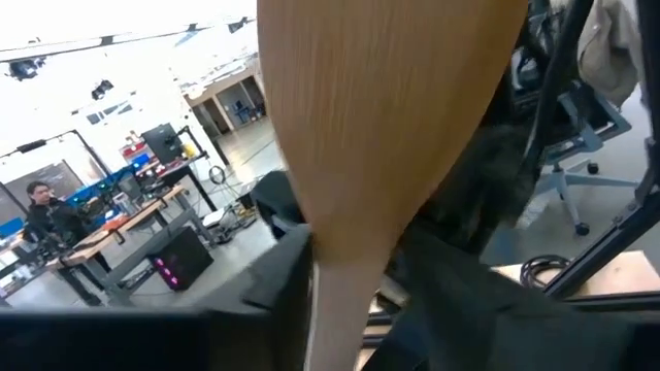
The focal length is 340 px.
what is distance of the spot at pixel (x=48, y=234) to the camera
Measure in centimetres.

about 312.5 centimetres

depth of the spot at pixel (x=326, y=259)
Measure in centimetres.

about 9.7 centimetres

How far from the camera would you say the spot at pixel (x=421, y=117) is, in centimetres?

about 8.0 centimetres

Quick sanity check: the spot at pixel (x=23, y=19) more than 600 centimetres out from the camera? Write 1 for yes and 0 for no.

0

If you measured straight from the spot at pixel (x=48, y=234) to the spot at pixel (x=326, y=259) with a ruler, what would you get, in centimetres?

about 406.6 centimetres

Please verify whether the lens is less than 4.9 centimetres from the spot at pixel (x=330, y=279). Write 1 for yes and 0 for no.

0

